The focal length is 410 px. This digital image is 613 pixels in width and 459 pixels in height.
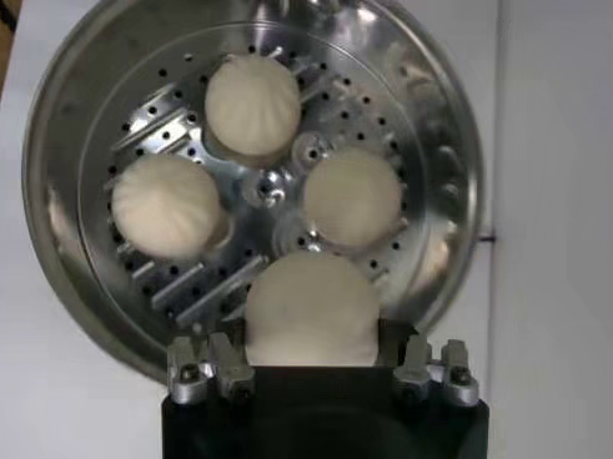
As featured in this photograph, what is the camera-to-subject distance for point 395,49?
313 mm

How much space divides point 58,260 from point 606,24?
1.685ft

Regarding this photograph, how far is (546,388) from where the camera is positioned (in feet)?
1.366

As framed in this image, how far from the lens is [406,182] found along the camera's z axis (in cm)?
34.9

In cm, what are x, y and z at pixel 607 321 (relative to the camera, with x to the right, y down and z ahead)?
(26.0, 7.9, 36.0)

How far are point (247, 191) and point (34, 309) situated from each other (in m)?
0.281

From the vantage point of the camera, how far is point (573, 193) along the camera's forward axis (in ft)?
1.359

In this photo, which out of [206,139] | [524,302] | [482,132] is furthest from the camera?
[482,132]

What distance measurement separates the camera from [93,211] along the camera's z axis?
305mm

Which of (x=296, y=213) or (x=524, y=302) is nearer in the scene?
(x=296, y=213)

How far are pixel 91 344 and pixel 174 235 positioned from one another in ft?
0.782

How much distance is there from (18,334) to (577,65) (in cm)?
64.7

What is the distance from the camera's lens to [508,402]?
0.465 meters

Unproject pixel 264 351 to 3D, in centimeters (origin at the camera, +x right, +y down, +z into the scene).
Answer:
(-2.3, 6.6, 22.0)

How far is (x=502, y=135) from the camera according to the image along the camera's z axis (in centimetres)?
53.9

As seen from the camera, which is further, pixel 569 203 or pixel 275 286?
pixel 569 203

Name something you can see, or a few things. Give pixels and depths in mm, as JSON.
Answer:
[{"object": "steamer", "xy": [63, 150], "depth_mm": 275}]

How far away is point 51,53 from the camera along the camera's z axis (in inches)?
18.14
